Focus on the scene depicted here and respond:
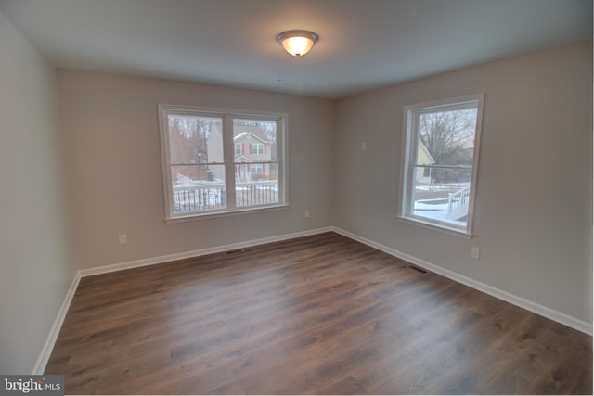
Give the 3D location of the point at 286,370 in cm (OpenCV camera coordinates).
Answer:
(-7, 116, 189)

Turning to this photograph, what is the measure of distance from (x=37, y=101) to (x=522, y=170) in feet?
13.9

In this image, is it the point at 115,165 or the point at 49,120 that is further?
the point at 115,165

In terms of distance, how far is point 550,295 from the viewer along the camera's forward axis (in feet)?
8.12

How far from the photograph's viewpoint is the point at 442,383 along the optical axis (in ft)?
5.83

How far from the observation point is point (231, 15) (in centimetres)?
183

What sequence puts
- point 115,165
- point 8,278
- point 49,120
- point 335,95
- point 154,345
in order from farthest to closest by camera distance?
point 335,95
point 115,165
point 49,120
point 154,345
point 8,278

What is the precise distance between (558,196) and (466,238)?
35.5 inches

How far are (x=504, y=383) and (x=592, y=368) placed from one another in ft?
2.11

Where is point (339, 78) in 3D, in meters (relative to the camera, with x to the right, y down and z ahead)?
(0.50, -1.43, 3.34)

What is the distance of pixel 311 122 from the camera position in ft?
15.1

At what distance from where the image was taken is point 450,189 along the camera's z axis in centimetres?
325

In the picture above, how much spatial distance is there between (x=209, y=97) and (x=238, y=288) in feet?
8.08

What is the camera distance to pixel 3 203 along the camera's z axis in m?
1.58

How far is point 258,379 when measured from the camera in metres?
1.81

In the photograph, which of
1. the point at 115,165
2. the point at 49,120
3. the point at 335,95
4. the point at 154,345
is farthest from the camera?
the point at 335,95

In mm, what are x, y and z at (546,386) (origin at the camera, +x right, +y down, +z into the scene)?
(1556, 1177, 1749)

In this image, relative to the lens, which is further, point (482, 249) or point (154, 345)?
point (482, 249)

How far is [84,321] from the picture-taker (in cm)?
240

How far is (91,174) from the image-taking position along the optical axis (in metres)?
3.17

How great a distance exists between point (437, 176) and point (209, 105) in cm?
304

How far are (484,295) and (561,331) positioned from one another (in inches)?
24.7

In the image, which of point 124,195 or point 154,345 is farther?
point 124,195
